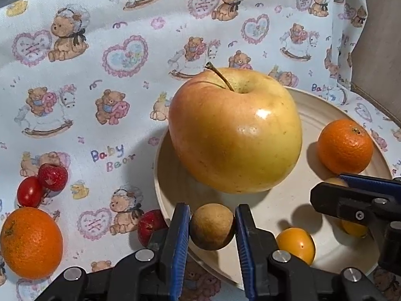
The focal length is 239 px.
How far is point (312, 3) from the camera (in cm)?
22.2
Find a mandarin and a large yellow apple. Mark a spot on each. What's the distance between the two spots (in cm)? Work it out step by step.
Mandarin: pixel (345, 144), depth ≈ 16.5 cm
Large yellow apple: pixel (235, 132), depth ≈ 12.1 cm
Gap in the image plane ≈ 9.3 cm
Depth gap = 16.5 − 12.1 = 4.4 cm
Distance = √(gap in the image plane² + depth gap²) = √(9.3² + 4.4²) = 10.3 cm
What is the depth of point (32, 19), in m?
0.10
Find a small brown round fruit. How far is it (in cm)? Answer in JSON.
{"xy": [212, 226], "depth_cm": 10.8}
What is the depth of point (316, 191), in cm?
13.4
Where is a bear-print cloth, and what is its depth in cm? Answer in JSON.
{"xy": [116, 139], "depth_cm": 20.0}
